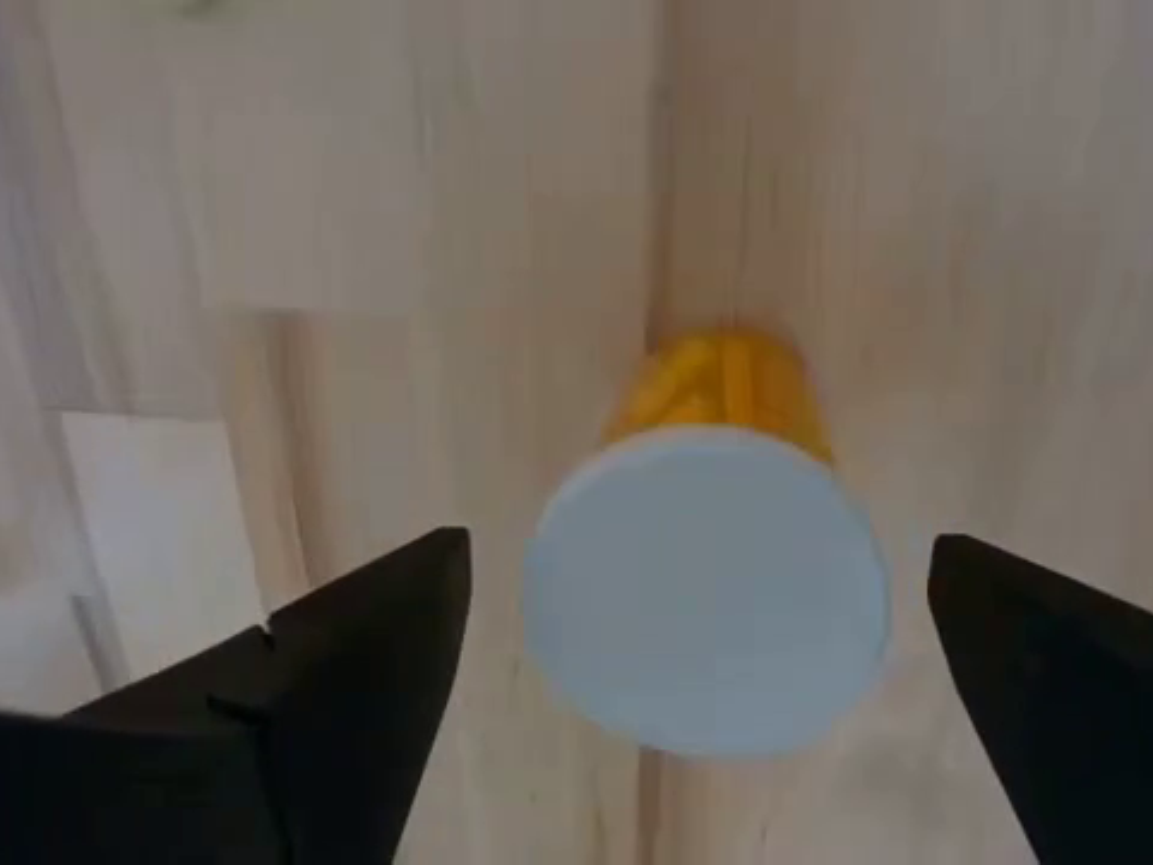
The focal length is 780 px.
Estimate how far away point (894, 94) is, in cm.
11.2
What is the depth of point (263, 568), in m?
0.159
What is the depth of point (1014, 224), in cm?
11.7
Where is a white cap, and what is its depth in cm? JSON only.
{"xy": [705, 601], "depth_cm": 6.9}
